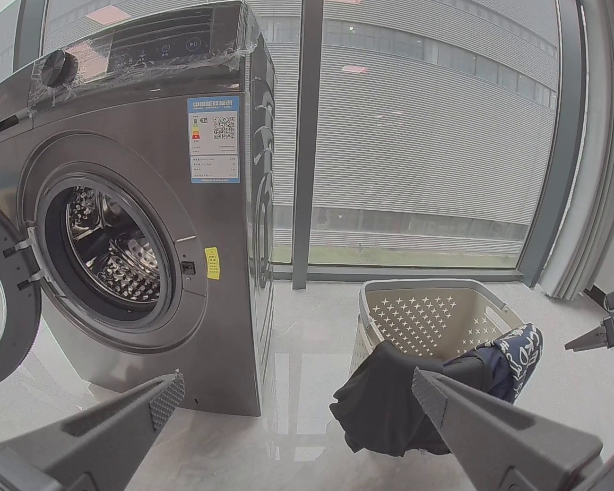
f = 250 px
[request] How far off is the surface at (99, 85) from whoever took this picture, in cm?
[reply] around 23.1 centimeters
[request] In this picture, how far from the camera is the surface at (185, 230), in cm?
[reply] around 34.1 centimeters
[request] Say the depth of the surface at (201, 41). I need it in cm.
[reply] around 22.5 centimeters
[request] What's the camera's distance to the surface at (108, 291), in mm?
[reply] around 474 millimeters
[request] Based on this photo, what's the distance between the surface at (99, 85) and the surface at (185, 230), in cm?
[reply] around 24.9 centimeters
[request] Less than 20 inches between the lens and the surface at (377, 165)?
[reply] no
